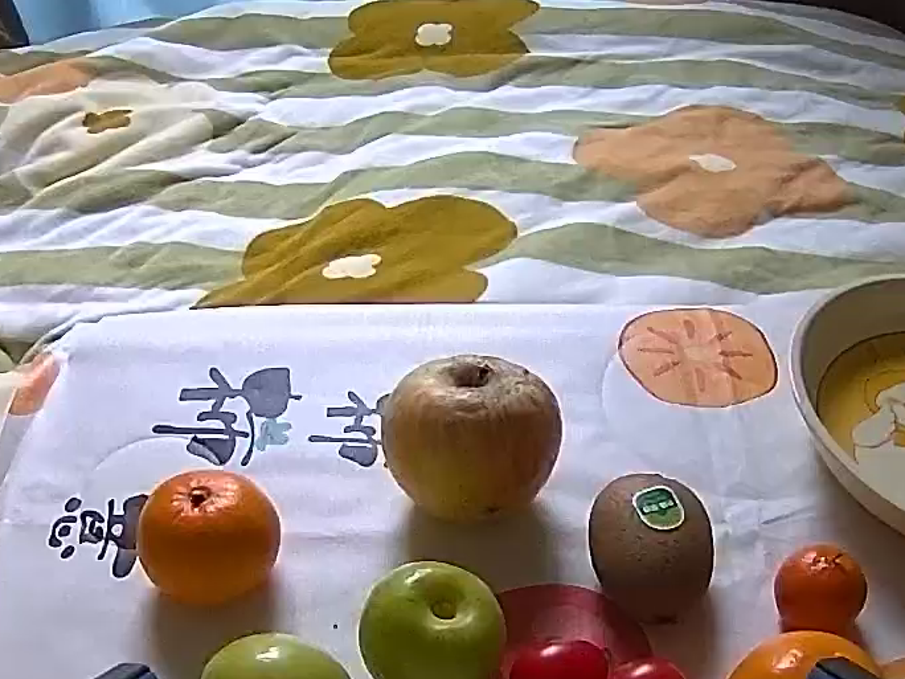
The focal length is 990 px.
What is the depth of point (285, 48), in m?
1.25
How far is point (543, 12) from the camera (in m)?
1.27
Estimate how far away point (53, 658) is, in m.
0.37
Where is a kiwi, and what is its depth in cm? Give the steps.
Location: (648, 530)
Opposite edges: (650, 473), (650, 621)
Span in the image = 621 - 473 = 148 px
True span ≈ 5.8 cm
Depth = focal length · true span / span in the image = 990 · 5.8 / 148 = 38.8 cm
